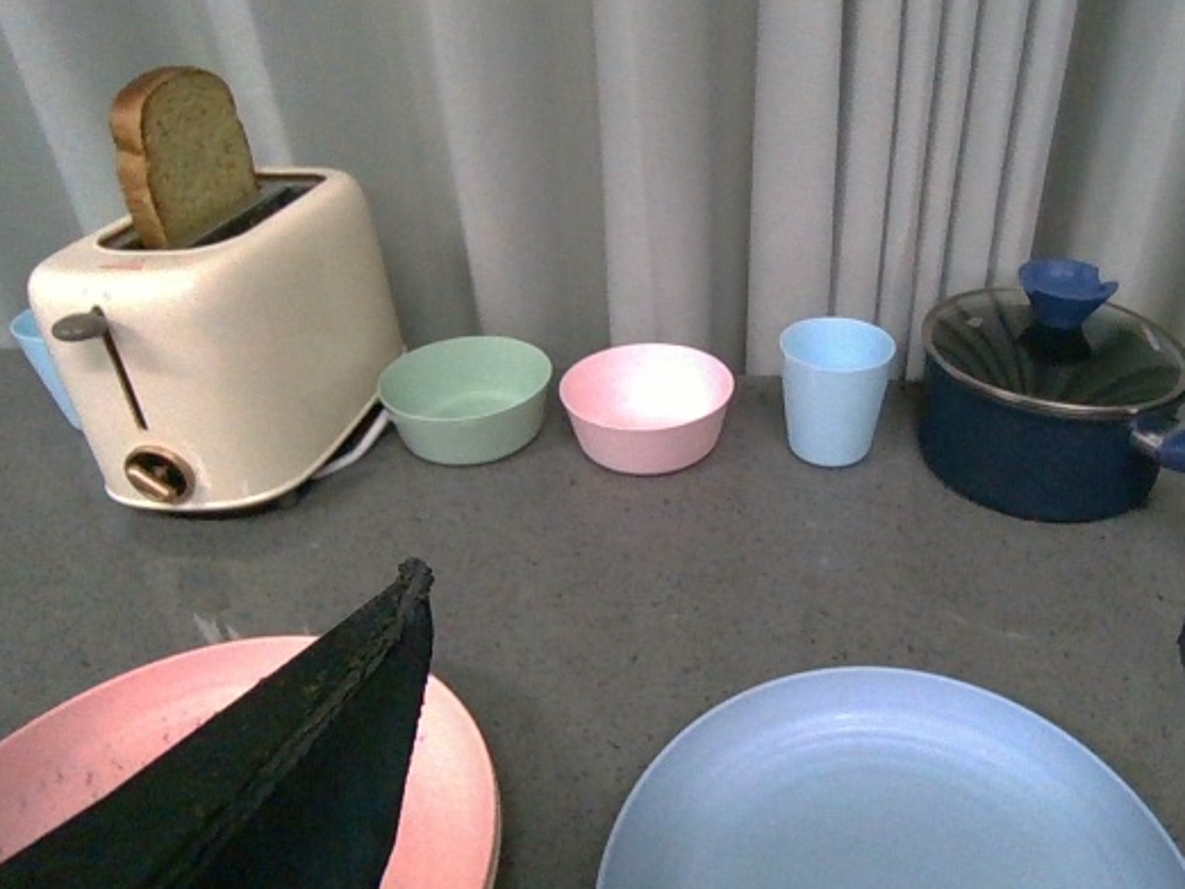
| the toaster real width | 20.9 cm |
| camera-nearest of the light blue plate at pixel (x=844, y=801) and the toaster | The light blue plate |
| the light blue plate at pixel (x=844, y=801)–the pink plate at pixel (x=85, y=744) distance | 32.1 cm |
